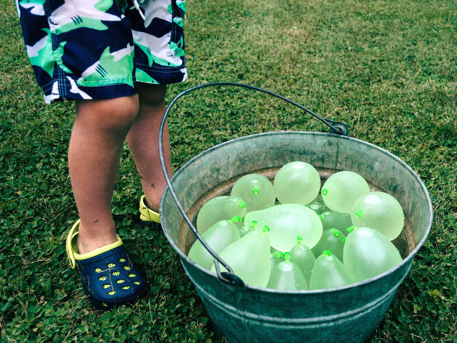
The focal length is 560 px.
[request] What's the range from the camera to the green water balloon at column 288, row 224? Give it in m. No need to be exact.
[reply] approx. 0.66 m
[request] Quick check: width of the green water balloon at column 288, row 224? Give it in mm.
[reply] approx. 57 mm
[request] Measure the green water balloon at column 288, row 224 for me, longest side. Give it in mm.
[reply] approx. 94 mm
